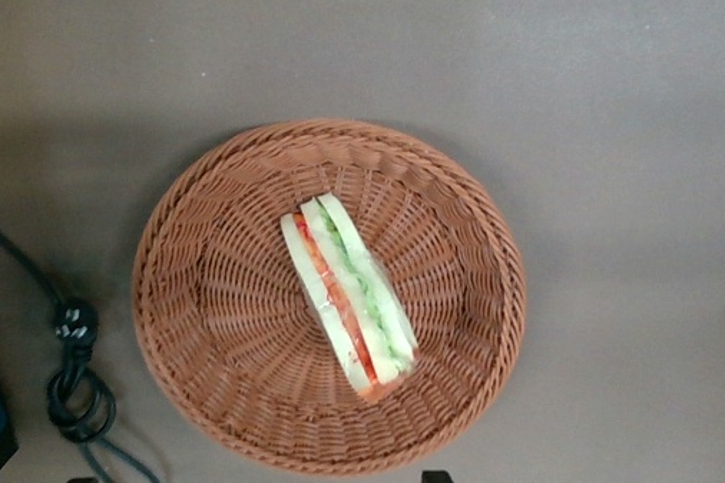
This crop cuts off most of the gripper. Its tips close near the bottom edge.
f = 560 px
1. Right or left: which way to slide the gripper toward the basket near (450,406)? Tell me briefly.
The basket near (450,406) is positioned to the gripper's right.
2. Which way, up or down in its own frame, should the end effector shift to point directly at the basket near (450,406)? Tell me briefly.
It's down.
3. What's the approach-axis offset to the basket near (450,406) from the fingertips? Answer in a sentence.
Only counting the approach direction, the basket near (450,406) is forward of the fingertip plane by 281 millimeters.
